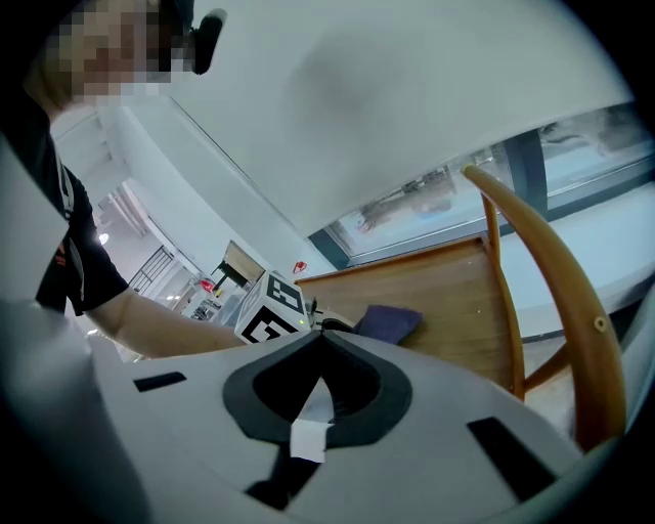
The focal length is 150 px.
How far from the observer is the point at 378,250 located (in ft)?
2.782

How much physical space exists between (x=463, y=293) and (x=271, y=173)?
0.708 m

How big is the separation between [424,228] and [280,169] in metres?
0.703

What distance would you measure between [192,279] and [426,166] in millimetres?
6682

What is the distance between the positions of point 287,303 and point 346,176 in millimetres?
441

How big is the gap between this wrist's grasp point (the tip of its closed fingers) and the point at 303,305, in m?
0.086

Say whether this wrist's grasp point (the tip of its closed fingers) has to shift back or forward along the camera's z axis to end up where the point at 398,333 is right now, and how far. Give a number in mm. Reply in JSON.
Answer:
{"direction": "forward", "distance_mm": 103}

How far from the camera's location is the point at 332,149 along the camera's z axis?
415 mm

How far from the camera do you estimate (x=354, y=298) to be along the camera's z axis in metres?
0.378

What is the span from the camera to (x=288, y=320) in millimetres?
149

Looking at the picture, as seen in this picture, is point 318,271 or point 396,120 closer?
point 396,120

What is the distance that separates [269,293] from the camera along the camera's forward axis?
160 mm

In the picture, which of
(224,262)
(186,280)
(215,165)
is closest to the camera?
(215,165)

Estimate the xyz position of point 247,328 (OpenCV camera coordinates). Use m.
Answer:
(-0.087, 0.077, 0.151)

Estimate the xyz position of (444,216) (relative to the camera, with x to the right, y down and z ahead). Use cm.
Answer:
(53.7, -18.7, 59.0)

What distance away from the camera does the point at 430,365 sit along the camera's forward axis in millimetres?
57

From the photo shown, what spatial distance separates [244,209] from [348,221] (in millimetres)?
676

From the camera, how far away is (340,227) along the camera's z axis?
0.988 m

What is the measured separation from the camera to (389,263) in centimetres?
37.5

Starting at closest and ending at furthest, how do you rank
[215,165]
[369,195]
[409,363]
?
1. [409,363]
2. [369,195]
3. [215,165]

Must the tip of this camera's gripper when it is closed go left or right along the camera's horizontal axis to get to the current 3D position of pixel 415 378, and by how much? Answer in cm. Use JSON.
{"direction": "right", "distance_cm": 4.5}

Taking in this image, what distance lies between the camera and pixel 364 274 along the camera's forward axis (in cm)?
42.0

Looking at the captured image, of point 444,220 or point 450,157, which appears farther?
point 444,220

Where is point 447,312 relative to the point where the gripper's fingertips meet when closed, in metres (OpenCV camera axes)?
(0.195, 0.032, 0.090)

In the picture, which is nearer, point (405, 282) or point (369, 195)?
point (405, 282)

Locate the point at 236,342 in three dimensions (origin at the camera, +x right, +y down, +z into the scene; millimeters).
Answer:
(-118, 112, 174)

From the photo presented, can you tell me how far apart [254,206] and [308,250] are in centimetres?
35.0
